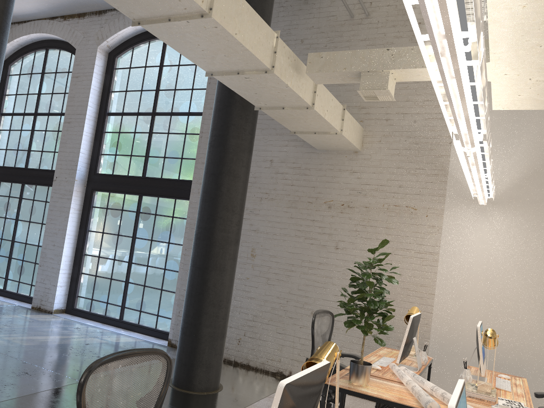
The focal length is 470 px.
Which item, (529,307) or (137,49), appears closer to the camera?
(529,307)

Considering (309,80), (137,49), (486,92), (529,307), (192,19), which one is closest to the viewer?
(486,92)

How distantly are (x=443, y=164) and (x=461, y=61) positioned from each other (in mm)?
3978

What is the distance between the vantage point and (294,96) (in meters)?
4.22

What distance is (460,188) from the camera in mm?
5435

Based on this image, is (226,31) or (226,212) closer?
(226,31)

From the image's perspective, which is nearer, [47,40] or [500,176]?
[500,176]

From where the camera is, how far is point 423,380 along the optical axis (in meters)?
3.53

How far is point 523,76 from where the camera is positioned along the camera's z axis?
11.0 ft

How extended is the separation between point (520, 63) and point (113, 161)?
267 inches

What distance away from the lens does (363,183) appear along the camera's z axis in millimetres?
5944

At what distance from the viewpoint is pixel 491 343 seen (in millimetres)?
3708

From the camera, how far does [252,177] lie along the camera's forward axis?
21.9 ft

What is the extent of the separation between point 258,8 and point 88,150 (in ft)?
14.8

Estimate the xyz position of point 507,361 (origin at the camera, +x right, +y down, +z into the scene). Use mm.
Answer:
(2507, 1599, 5012)

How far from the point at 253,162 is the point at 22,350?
3.77 m

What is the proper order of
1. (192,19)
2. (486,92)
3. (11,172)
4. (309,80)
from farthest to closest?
(11,172), (309,80), (192,19), (486,92)

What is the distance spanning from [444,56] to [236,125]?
12.3ft

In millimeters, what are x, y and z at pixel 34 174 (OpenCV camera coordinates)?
(-4567, -708, 9070)

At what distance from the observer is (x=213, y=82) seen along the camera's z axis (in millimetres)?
7170

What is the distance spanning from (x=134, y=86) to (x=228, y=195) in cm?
419

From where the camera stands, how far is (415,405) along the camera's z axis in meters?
3.11

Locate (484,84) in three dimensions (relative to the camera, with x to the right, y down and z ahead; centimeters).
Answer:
(92, -55, 205)
